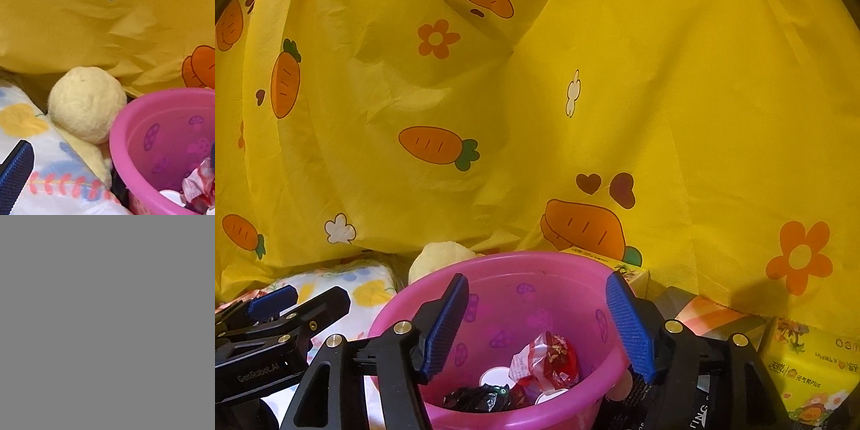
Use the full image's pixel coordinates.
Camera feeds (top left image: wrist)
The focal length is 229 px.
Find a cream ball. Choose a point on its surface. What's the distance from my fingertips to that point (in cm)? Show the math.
Where the fingertips would meet: pixel (122, 139), depth ≈ 13.1 cm
Cream ball: pixel (88, 103), depth ≈ 35.8 cm
Forward = object depth − fingertip depth = 35.8 − 13.1 = 22.7 cm
Right of the fingertips ≈ -5.4 cm
Down from the fingertips ≈ 0.3 cm
Total distance = √(forward² + right² + down²) = √(22.7² + (-5.4)² + 0.3²) = 23.3 cm
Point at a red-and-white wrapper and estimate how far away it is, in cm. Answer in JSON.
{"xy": [200, 182], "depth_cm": 29.4}
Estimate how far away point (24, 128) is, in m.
0.291
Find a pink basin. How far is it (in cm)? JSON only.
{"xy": [200, 103], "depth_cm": 32.2}
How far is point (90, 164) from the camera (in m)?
0.351
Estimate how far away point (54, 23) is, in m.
0.417
